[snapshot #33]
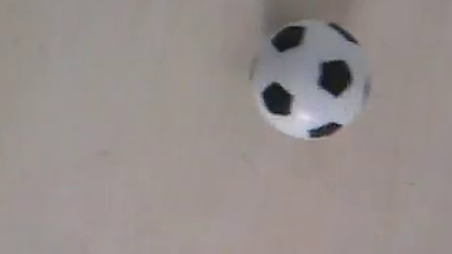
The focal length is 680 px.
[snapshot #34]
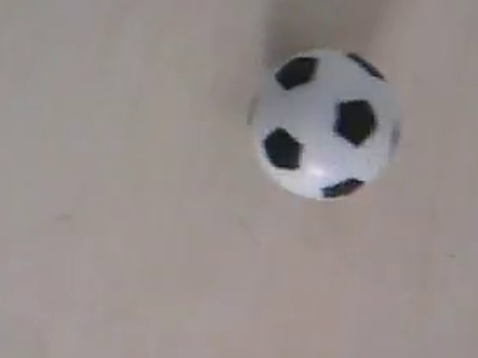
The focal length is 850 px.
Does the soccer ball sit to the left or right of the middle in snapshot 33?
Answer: right
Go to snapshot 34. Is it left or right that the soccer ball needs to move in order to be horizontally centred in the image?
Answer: left
